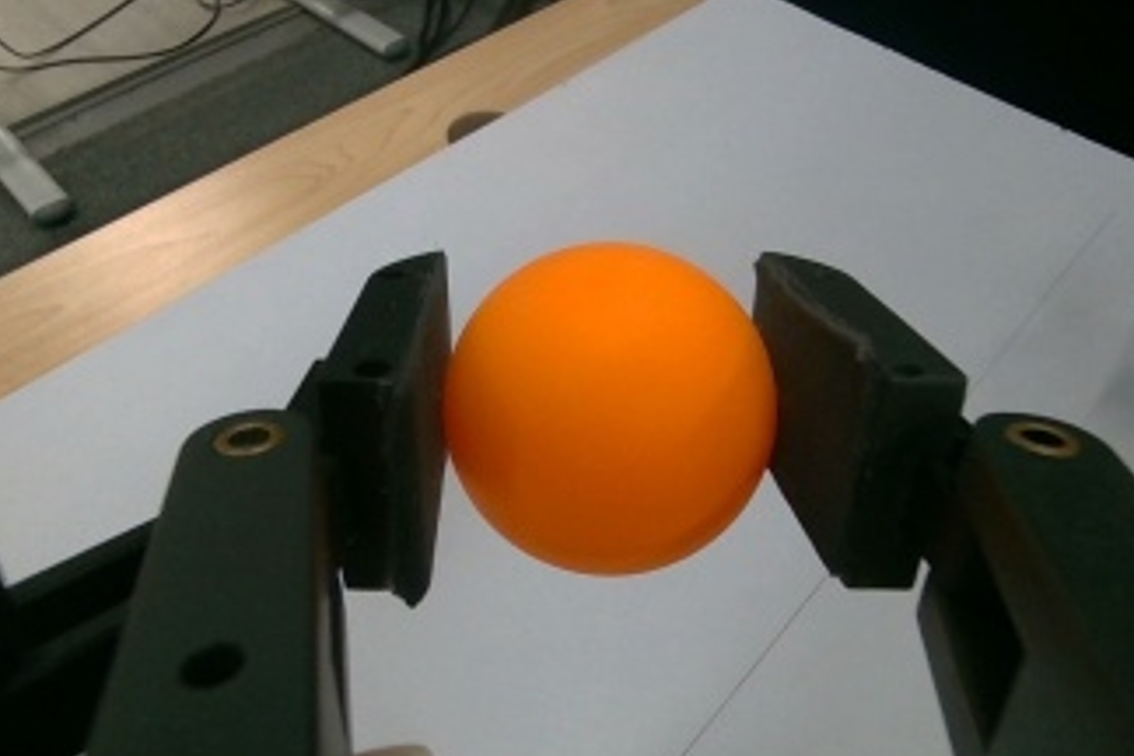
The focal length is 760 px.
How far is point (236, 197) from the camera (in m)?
0.45
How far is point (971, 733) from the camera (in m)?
0.07
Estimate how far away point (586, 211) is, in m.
0.41
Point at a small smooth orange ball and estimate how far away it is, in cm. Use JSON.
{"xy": [607, 379], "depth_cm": 9.5}
